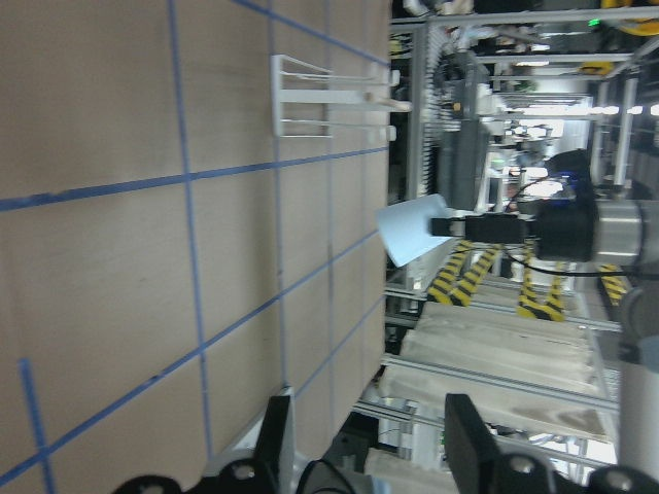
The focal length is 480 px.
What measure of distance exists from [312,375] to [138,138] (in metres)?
0.816

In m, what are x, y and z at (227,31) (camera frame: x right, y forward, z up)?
(-0.165, 0.749, 0.342)

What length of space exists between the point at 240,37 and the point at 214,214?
0.981 ft

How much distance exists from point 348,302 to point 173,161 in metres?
0.862

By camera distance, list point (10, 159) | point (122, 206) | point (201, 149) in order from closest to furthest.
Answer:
1. point (10, 159)
2. point (122, 206)
3. point (201, 149)

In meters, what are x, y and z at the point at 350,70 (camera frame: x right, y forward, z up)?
(0.047, 1.239, 0.463)

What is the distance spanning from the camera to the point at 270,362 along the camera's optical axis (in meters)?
1.021

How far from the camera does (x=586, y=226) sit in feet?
1.738

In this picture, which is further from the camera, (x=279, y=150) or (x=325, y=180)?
(x=325, y=180)

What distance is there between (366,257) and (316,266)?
1.223 ft

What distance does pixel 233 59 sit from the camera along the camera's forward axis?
0.773 meters

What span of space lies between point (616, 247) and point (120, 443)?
2.061 feet

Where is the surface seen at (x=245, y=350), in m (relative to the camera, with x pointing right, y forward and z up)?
(-0.164, 0.902, -0.192)

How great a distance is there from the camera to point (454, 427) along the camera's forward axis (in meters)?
0.142

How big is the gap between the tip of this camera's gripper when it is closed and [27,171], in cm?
42.5

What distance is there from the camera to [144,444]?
2.090 ft

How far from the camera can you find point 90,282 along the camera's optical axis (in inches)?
20.67

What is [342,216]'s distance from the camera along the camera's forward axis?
1321mm

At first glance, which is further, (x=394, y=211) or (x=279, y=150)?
(x=279, y=150)

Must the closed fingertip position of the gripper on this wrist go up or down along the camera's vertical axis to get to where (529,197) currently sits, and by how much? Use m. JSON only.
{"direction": "up", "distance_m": 0.118}

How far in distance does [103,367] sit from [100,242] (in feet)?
0.485

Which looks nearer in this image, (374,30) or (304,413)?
(304,413)

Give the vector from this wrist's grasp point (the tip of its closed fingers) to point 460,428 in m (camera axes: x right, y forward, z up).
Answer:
(0.024, -0.026, 0.007)

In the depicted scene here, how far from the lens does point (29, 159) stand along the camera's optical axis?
440 mm

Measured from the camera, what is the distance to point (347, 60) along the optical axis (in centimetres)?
121.0

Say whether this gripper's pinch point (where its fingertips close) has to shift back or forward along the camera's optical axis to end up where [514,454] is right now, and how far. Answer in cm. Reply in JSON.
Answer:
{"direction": "back", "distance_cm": 4.6}

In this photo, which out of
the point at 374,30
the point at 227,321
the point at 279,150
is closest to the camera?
the point at 227,321
